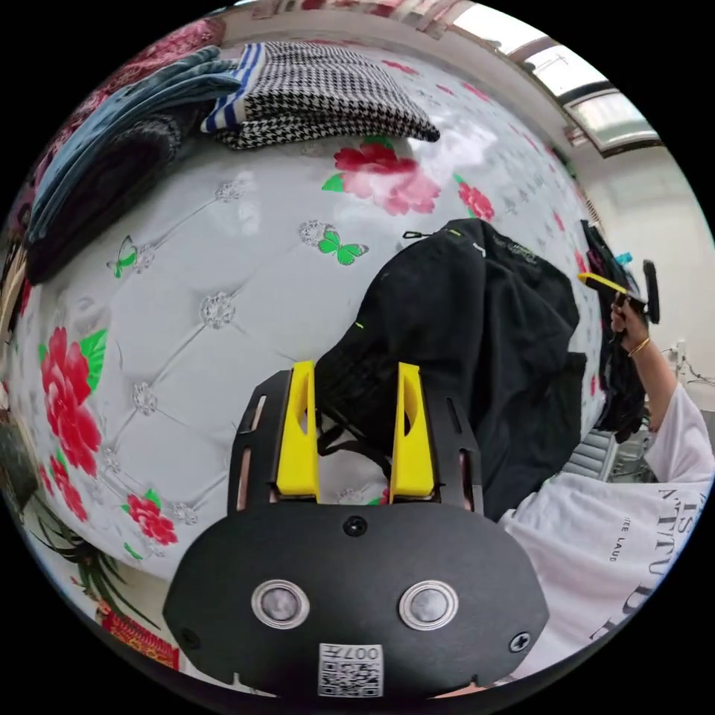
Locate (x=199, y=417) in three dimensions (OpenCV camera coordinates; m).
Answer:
(-0.147, 0.050, 0.153)

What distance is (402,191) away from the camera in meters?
0.21

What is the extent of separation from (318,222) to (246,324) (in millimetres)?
123

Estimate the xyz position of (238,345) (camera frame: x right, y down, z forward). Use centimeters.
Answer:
(-10.6, -1.5, 16.4)

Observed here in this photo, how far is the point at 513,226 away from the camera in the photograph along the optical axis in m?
0.28

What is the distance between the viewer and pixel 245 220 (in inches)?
6.28

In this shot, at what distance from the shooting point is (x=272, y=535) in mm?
41

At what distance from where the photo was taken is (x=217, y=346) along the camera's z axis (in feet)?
0.52

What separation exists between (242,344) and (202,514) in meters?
0.19

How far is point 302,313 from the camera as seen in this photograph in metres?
0.18

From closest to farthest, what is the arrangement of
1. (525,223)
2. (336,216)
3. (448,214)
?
1. (336,216)
2. (448,214)
3. (525,223)

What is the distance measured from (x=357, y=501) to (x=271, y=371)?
6.41 inches

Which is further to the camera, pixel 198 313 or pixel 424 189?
pixel 424 189

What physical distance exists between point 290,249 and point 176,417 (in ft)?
0.63

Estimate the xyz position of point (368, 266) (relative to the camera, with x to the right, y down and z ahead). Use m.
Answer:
(0.008, -0.097, 0.197)

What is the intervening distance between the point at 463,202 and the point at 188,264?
365 millimetres

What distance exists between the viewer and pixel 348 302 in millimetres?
192

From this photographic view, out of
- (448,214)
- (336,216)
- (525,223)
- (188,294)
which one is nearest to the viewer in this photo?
(188,294)

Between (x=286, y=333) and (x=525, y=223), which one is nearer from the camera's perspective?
(x=286, y=333)

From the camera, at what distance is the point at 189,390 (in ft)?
0.49

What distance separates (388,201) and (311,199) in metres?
0.09

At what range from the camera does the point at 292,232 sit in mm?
174

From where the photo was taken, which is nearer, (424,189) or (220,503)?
(220,503)
